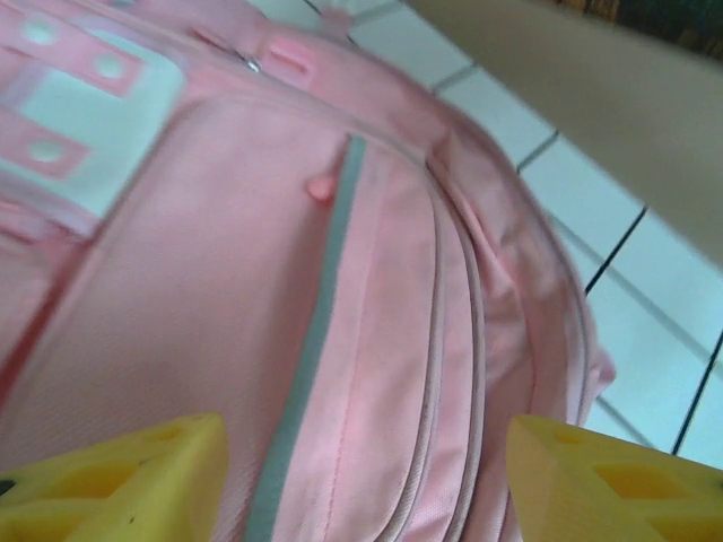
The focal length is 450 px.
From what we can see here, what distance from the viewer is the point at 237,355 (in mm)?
172

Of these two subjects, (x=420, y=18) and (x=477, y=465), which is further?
(x=420, y=18)

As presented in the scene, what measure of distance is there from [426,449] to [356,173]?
0.140m

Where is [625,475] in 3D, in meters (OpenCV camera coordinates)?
(0.043, 0.033, 0.071)

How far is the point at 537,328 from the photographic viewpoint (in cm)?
22.5

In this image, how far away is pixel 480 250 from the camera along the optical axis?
0.246 metres

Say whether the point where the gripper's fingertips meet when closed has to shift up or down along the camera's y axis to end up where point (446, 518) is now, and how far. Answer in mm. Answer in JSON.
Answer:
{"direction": "down", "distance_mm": 63}

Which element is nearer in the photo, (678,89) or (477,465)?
(477,465)

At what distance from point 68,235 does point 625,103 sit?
17.65 inches

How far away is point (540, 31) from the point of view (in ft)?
1.384

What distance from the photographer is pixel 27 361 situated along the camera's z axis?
14.8cm

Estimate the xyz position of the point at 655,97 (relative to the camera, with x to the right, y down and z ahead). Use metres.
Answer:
(0.261, -0.155, 0.390)

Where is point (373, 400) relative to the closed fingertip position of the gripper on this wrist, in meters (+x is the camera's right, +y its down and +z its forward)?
(0.004, 0.017, 0.087)

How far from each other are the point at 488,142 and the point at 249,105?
0.140 meters

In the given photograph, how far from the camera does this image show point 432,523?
0.565 feet

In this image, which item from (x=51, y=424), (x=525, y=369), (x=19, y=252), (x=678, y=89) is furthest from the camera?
(x=678, y=89)

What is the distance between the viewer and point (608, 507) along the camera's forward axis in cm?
5.9

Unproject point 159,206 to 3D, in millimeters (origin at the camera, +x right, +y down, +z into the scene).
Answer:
(-89, -30, 198)

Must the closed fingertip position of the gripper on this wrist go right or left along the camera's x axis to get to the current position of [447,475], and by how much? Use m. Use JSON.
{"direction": "right", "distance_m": 0.035}

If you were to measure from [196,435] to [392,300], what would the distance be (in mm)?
138

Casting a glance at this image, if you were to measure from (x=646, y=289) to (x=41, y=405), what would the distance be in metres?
0.380

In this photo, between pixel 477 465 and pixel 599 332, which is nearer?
pixel 477 465

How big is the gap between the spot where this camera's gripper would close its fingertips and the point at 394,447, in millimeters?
86

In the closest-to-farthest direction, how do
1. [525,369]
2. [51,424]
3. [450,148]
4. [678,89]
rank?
[51,424]
[525,369]
[450,148]
[678,89]

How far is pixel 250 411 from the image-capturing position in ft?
0.531

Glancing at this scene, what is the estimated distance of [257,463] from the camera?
0.154 meters

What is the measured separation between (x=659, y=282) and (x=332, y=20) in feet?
1.149
